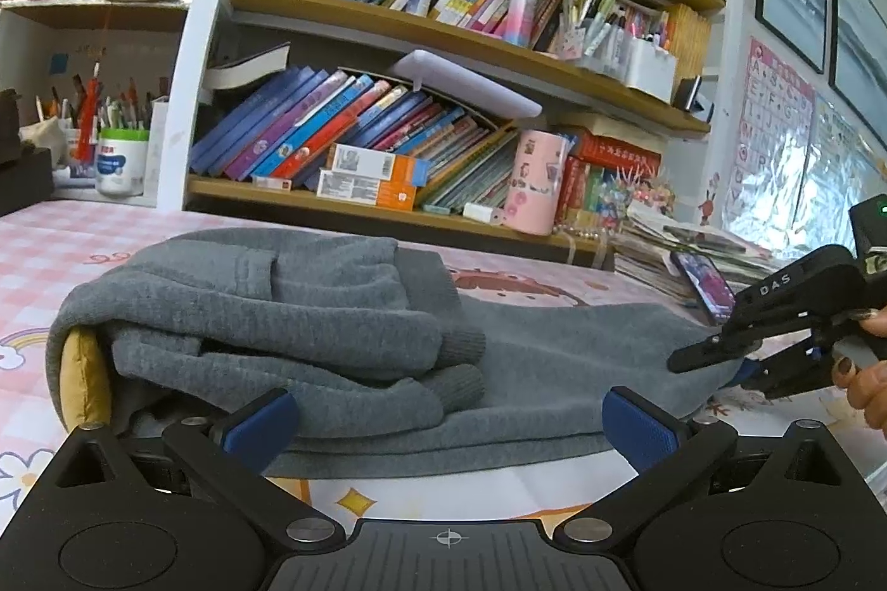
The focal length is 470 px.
1. Seen from the camera, does reaching the bookshelf at pixel (450, 213) from its left put the hand between the lit phone at pixel (707, 282) and the bookshelf at pixel (450, 213)?
no
2. Which of the image's two halves, left or right, should you print if you want the lit phone at pixel (707, 282) out of the print?
left
